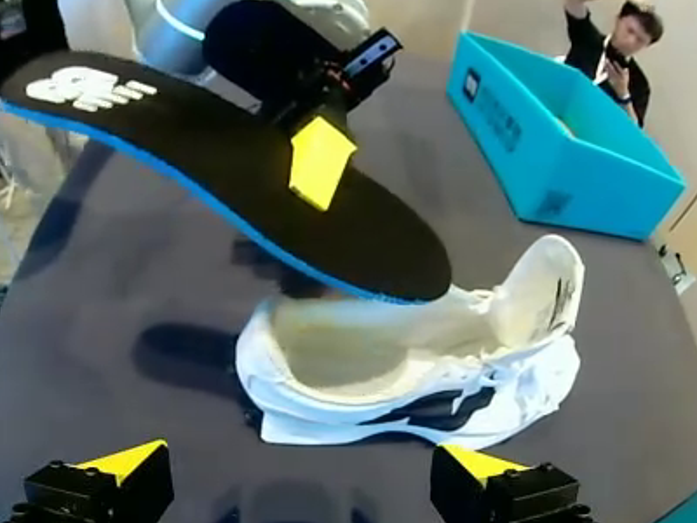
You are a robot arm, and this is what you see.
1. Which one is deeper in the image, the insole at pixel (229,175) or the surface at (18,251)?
the surface at (18,251)
